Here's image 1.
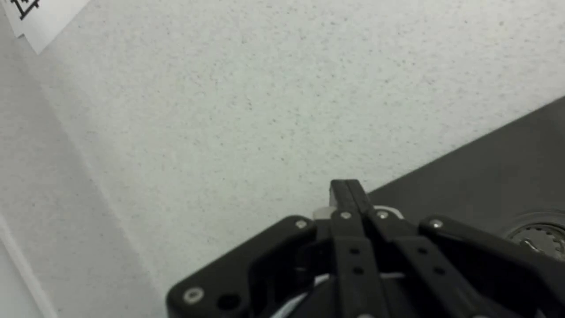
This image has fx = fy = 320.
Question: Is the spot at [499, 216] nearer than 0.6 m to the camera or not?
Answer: Yep

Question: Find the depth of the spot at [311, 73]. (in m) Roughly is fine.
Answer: About 0.28 m

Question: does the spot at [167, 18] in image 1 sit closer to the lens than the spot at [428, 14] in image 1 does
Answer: Nope

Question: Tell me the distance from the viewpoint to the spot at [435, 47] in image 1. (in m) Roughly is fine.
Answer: About 0.25 m

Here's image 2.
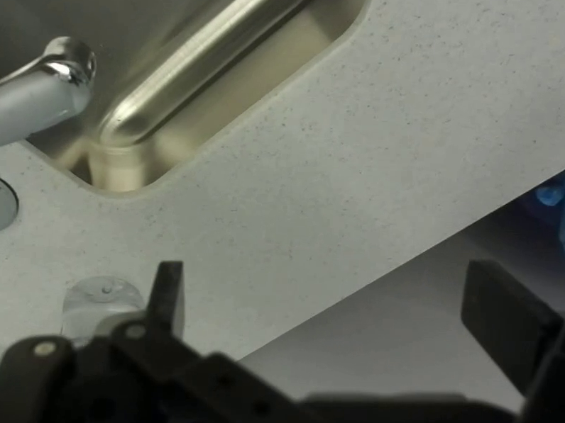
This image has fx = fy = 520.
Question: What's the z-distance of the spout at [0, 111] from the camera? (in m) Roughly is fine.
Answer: About 0.20 m

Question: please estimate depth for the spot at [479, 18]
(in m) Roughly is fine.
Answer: About 0.39 m

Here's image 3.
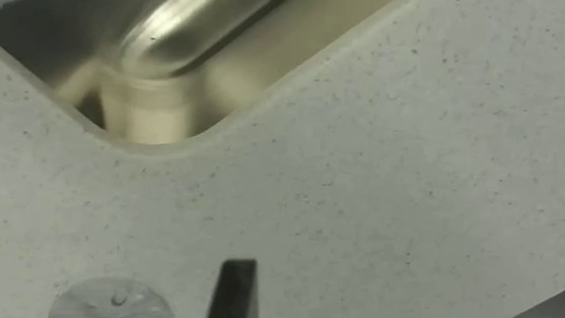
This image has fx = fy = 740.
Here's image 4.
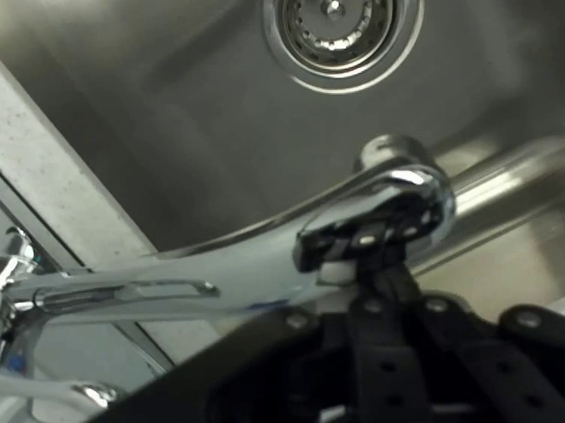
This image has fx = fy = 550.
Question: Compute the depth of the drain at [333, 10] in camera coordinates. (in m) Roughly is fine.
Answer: About 0.42 m

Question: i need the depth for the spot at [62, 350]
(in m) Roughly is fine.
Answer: About 0.32 m

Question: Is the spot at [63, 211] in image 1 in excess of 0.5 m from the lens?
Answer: Nope

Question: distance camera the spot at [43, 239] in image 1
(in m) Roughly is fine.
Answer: About 0.29 m

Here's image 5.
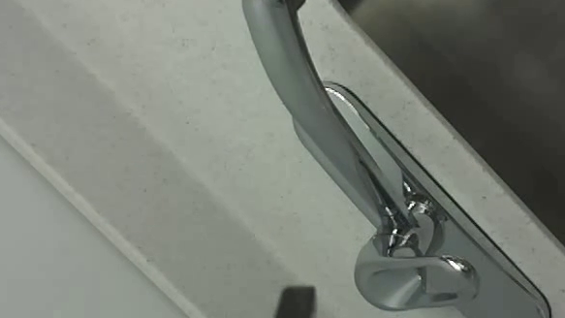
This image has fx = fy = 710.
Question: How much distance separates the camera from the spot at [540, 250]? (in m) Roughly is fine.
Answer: About 0.49 m

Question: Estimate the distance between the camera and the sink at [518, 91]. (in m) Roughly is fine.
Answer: About 0.60 m

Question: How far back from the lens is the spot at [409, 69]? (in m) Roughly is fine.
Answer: About 0.60 m

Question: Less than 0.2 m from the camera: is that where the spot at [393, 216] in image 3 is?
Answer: Nope

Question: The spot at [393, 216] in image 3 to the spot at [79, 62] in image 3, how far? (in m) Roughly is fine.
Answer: About 0.22 m

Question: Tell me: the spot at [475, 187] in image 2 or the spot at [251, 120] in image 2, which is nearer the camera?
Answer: The spot at [251, 120] in image 2

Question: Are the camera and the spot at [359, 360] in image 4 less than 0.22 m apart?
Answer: Yep

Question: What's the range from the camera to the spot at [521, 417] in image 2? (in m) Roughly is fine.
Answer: About 0.09 m

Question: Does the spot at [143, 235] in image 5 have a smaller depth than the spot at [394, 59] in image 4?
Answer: Nope

